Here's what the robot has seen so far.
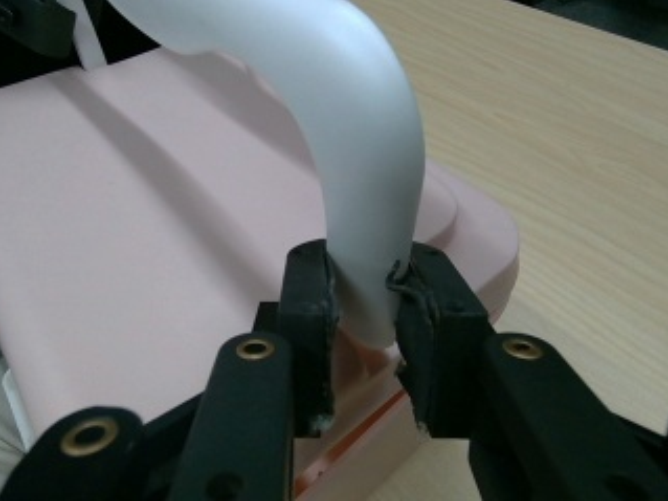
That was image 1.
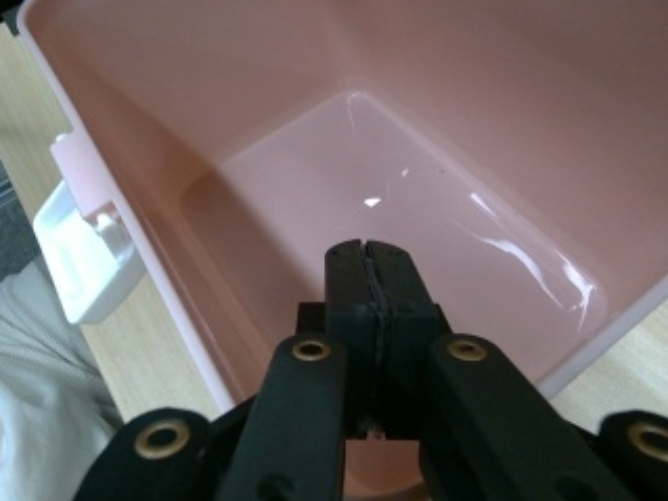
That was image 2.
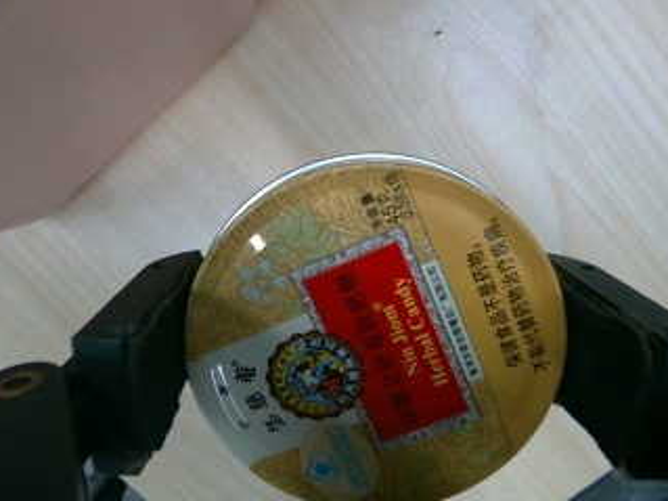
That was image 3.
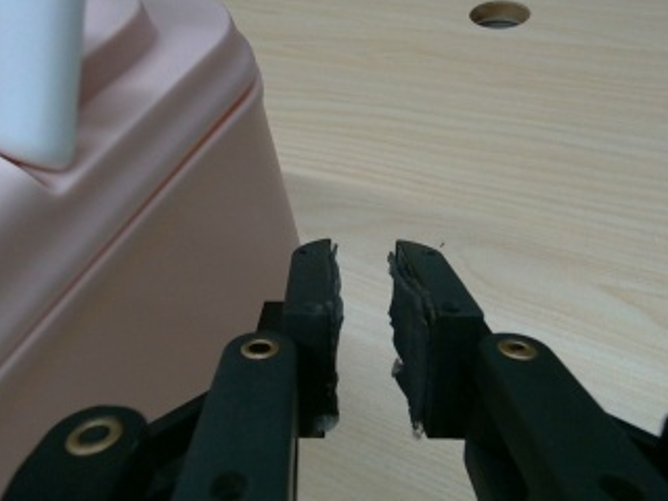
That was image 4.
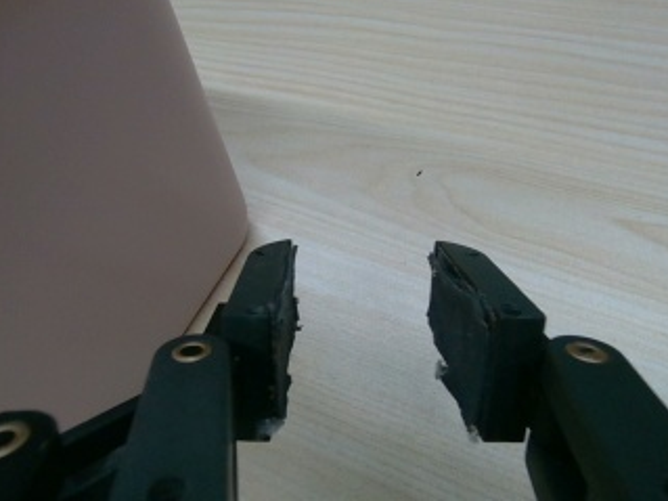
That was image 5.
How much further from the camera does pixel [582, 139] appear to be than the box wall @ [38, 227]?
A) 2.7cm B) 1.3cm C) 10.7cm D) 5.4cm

C) 10.7cm

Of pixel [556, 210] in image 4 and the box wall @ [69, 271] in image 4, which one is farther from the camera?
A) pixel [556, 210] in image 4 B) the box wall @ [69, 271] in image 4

A) pixel [556, 210] in image 4

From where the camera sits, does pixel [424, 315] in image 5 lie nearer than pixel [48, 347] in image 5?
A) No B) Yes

A) No

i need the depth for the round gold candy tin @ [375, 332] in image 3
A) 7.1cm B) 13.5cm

A) 7.1cm

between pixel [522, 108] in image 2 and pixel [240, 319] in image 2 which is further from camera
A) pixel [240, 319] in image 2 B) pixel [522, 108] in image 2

A) pixel [240, 319] in image 2

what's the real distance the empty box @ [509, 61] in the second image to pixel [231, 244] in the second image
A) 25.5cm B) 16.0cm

B) 16.0cm

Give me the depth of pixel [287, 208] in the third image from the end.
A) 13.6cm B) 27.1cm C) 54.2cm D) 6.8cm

D) 6.8cm

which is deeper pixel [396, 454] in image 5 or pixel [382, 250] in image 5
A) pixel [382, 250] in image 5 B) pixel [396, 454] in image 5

A) pixel [382, 250] in image 5

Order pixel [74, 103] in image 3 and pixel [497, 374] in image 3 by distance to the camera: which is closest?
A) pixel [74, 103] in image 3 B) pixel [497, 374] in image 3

B) pixel [497, 374] in image 3

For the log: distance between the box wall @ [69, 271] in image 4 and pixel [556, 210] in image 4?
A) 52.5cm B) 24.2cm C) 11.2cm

B) 24.2cm

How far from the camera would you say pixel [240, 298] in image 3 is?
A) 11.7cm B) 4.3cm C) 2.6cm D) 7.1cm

D) 7.1cm

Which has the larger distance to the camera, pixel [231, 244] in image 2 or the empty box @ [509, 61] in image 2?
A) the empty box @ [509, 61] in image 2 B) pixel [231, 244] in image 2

B) pixel [231, 244] in image 2

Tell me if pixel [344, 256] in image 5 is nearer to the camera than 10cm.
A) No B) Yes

A) No

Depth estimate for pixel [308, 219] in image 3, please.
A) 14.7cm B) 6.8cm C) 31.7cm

B) 6.8cm

